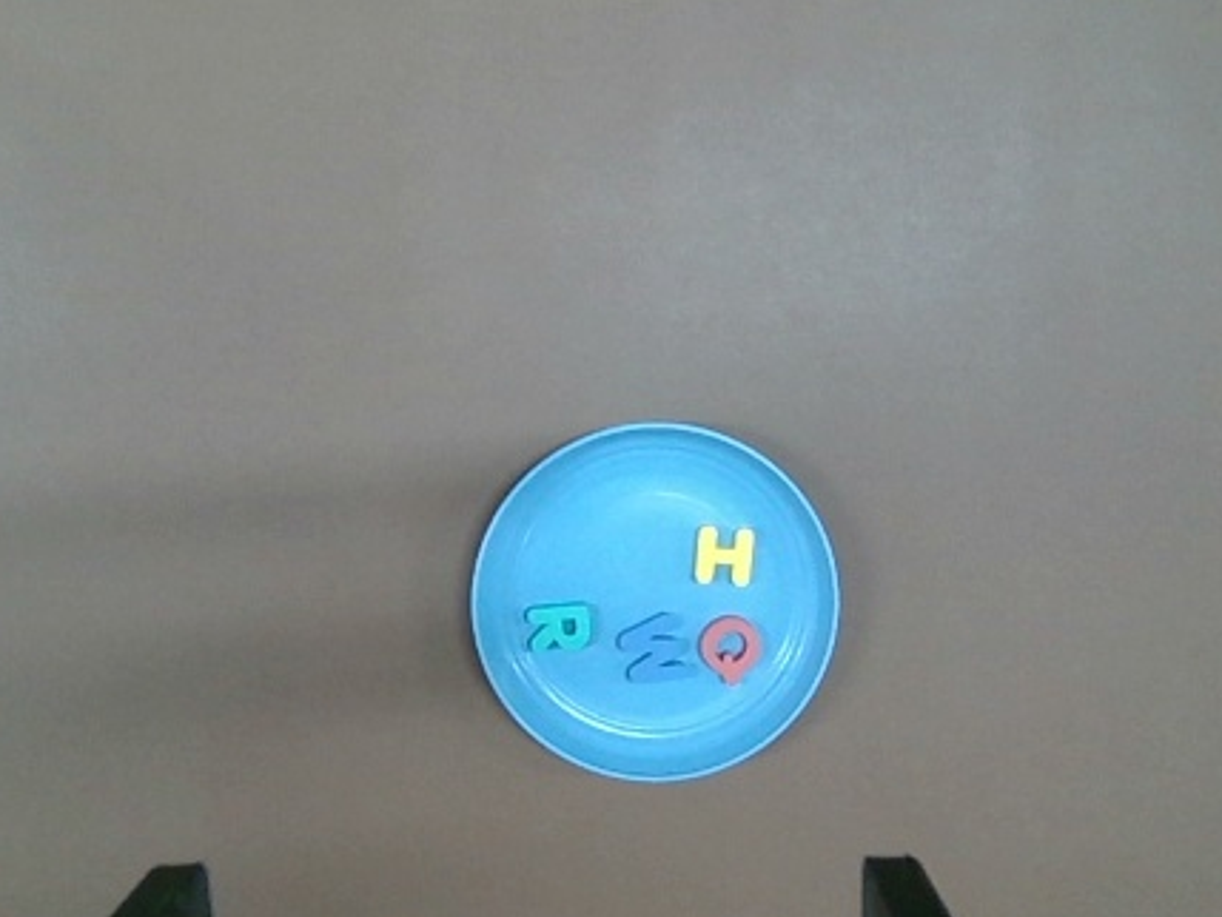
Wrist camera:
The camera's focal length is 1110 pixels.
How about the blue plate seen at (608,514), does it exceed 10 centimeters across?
Yes
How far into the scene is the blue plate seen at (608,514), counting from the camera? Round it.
About 24 inches
